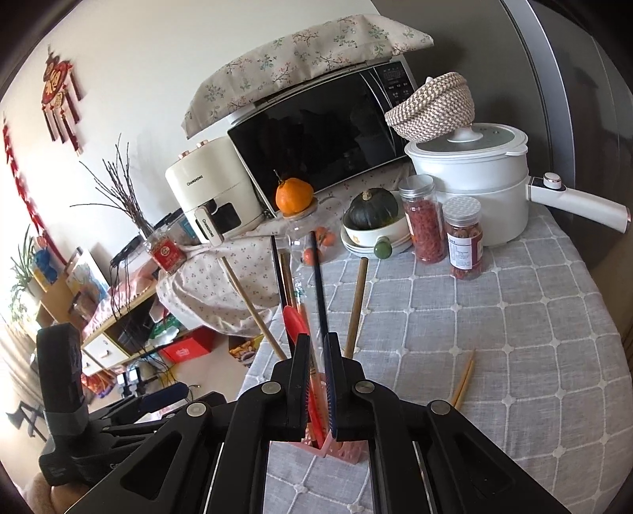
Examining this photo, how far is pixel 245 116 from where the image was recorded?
0.43 meters

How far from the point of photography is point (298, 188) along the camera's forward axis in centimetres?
45.4

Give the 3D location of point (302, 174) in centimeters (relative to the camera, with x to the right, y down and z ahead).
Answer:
(-3.6, -24.3, 53.2)

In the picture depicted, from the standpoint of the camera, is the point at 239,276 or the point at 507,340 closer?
the point at 507,340

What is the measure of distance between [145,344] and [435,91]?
1249mm

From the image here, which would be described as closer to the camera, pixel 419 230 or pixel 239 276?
pixel 419 230

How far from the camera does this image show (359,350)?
1.097 ft

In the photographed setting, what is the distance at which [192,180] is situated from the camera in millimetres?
550

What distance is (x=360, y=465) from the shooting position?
0.687 feet

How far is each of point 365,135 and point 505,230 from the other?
0.37m

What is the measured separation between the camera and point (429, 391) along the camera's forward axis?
0.800 ft

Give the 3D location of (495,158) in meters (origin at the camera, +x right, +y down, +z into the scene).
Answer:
(0.244, -0.164, 0.239)

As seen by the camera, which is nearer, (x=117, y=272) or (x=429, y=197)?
(x=429, y=197)

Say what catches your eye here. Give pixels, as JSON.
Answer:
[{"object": "black chopstick", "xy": [319, 284]}]

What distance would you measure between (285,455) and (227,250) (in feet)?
1.77

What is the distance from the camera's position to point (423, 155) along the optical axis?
0.31 m

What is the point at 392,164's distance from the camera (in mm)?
541

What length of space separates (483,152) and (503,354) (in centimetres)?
26.5
